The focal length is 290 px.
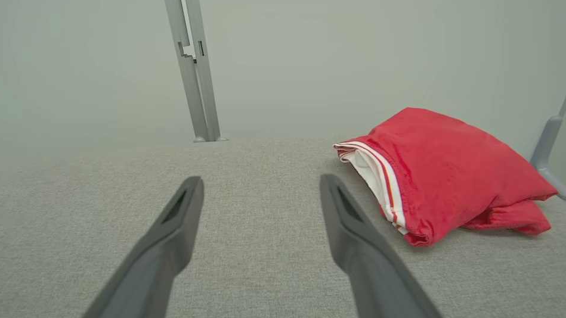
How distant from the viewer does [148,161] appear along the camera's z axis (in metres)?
0.463

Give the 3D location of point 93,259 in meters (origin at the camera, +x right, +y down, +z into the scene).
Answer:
(-0.198, 0.106, 0.287)

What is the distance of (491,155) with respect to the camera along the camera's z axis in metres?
0.351

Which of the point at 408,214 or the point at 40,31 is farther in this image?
the point at 40,31

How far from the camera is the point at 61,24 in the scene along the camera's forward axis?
0.668 m

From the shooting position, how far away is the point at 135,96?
2.535 feet

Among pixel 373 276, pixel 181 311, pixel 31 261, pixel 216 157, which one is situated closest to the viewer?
pixel 373 276

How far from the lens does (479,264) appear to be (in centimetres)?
28.5

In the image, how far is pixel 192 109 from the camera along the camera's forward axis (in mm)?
801

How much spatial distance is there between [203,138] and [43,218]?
20.80 inches

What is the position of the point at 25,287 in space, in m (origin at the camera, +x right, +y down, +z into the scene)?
(-0.255, 0.128, 0.259)

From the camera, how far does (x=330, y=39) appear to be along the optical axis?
0.720 metres

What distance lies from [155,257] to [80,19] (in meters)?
0.840

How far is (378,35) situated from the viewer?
2.370 feet

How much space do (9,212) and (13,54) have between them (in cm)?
59.5

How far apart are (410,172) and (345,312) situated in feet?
0.524

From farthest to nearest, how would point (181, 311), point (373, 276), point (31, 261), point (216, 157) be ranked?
point (216, 157)
point (31, 261)
point (181, 311)
point (373, 276)

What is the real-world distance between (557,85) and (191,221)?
1049 mm

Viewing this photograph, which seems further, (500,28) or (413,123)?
(500,28)

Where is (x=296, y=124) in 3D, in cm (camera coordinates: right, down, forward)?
(3.7, -9.6, 82.9)

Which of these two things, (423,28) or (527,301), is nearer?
(527,301)

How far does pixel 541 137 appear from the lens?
883mm

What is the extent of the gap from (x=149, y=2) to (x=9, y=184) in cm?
49.6
